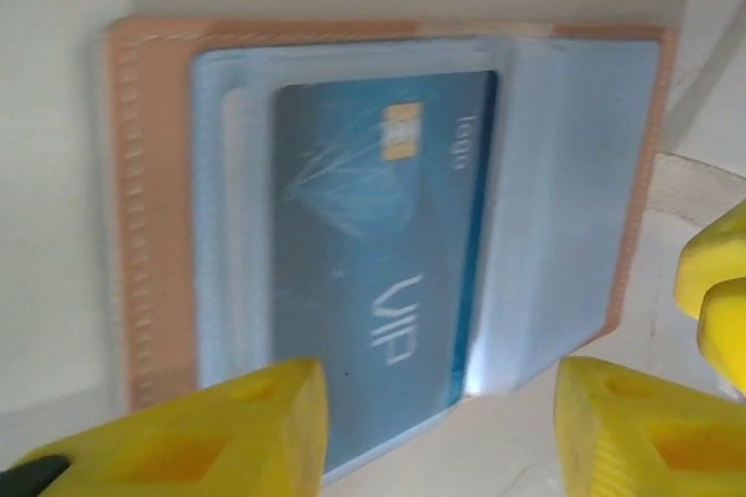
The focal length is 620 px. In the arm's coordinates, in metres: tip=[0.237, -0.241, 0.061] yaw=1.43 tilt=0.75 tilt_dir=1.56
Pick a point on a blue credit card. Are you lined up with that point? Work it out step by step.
Blue credit card: pixel (383, 239)
Going straight down, the gripper lands at: (314, 294)
Gap right in the picture ≈ 0.016 m
Gap up in the picture ≈ 0.006 m
Picture right, in the arm's axes = (cos(yaw), sin(yaw)) = (cos(1.43), sin(1.43)) = (0.140, 0.990)
Picture up, in the arm's axes = (-sin(yaw), cos(yaw)) = (-0.990, 0.140)
Move = gap right * picture right + gap up * picture up = 0.016 * (0.140, 0.990) + 0.006 * (-0.990, 0.140) = (-0.004, 0.017) m
Target = tip + move = (0.237, -0.241) + (-0.004, 0.017) = (0.233, -0.224) m
Distance to move = sqrt((-0.004)^2 + 0.017^2) = 0.017 m
Lined up (within 0.02 m)? 0.017 < 0.02, so yes
